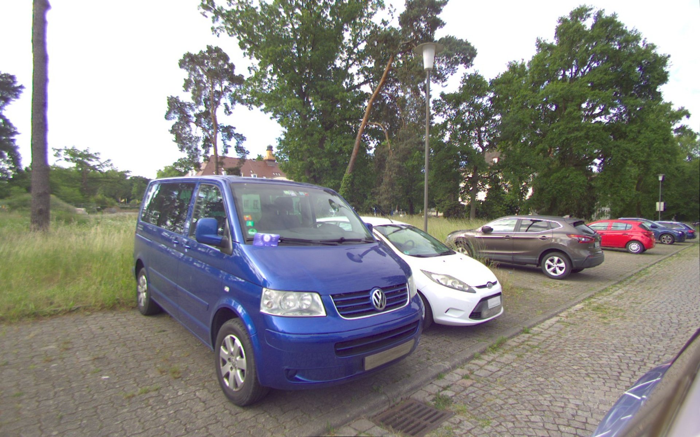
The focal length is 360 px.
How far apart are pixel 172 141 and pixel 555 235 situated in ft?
150

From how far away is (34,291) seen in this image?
5.44 meters

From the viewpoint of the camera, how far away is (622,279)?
9252 millimetres

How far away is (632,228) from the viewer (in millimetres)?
16461

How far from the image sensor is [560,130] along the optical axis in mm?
42418

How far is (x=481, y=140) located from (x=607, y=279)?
35189mm

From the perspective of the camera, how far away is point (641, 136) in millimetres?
40244

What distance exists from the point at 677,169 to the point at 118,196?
8313 centimetres

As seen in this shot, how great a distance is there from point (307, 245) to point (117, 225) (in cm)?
561

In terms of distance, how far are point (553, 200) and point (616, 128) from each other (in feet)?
37.1

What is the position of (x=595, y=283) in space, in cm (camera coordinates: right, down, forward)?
(602, 160, 872)

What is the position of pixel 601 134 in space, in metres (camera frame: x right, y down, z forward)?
(28.30, -8.45, 40.03)

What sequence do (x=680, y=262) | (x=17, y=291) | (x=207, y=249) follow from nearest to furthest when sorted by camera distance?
1. (x=207, y=249)
2. (x=17, y=291)
3. (x=680, y=262)

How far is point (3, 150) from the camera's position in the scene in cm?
3375

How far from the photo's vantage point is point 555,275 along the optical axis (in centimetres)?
930

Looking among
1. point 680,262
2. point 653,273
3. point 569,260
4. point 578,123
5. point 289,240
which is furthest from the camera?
point 578,123

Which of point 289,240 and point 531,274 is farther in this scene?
point 531,274

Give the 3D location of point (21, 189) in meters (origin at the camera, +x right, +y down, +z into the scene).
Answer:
(-60.75, -4.45, 67.85)

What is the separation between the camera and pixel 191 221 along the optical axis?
3936 millimetres

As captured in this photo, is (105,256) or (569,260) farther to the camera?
(569,260)

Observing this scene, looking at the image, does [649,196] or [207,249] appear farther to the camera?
[649,196]

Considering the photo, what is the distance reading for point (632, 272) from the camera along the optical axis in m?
10.4

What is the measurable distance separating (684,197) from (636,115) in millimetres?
46196
